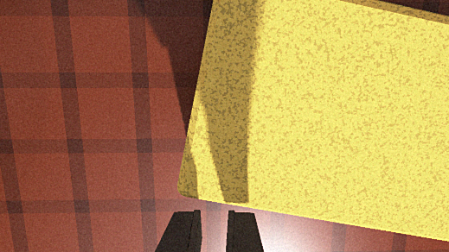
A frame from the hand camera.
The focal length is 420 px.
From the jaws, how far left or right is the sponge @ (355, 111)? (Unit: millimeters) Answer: right: 41 mm
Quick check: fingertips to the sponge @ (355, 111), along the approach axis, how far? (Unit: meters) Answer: 0.016 m
